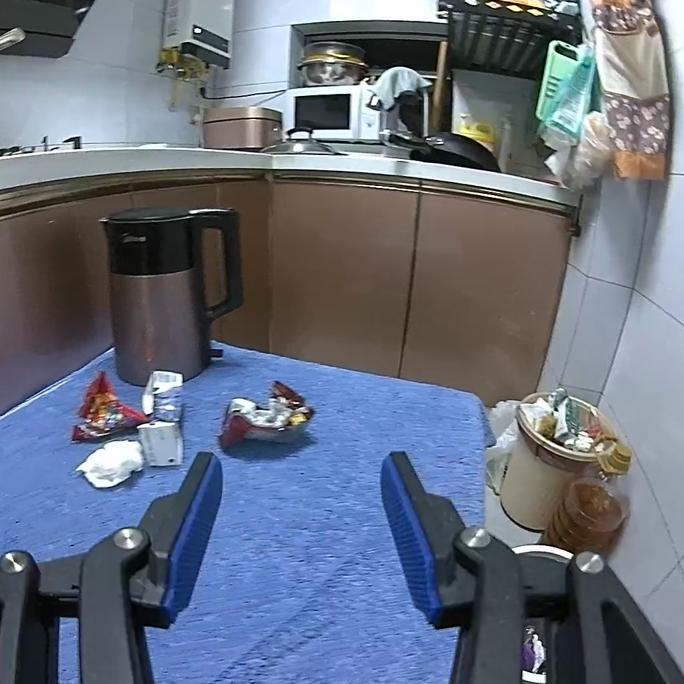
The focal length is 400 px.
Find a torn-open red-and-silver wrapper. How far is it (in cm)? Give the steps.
Position in the image: (264, 421)
Edges: (223, 419), (313, 408)
Span in pixels = √((313 − 223)² + (419 − 408)²) = 91 px
Physical span ≈ 10.3 cm
Depth = focal length × physical span ÷ span in pixels = 400 × 10.3 ÷ 91 = 45.3 cm
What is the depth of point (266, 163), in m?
1.085
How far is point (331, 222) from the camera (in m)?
1.146
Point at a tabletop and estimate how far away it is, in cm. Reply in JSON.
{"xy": [307, 569], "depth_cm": 29.3}
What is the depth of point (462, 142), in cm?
101.9
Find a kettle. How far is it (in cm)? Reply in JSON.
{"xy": [170, 293], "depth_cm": 51.7}
